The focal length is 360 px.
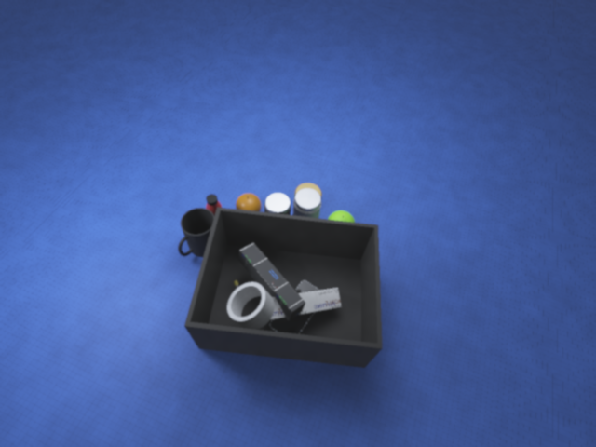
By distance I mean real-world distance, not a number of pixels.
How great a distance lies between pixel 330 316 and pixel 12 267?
2.778ft

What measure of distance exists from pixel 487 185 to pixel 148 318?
111.5cm

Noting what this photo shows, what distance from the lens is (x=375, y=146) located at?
128.8 centimetres

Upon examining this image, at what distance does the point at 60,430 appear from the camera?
2.496ft

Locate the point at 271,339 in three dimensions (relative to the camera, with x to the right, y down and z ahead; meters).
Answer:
(-0.055, 0.239, 0.746)

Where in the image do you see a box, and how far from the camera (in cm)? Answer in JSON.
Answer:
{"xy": [271, 280], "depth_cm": 84.9}

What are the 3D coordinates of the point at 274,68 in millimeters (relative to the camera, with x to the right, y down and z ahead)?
(-99, -650, 1517)

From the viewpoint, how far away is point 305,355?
821 mm

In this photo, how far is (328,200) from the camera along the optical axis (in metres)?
1.14

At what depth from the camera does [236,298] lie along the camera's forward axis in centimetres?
82.5

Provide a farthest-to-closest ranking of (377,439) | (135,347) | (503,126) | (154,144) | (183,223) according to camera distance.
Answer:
(503,126) > (154,144) > (183,223) > (135,347) > (377,439)

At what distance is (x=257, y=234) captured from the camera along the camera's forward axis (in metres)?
0.96

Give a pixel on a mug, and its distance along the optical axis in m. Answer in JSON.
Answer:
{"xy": [196, 225], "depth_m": 1.015}

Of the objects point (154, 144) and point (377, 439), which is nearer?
point (377, 439)

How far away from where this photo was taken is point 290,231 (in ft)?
3.08

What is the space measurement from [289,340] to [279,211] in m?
0.34

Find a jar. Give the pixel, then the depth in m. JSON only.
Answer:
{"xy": [307, 203], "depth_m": 0.990}

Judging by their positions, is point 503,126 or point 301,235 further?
point 503,126

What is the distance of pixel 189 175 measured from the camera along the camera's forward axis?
3.830 ft

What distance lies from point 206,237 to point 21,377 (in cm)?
50.7
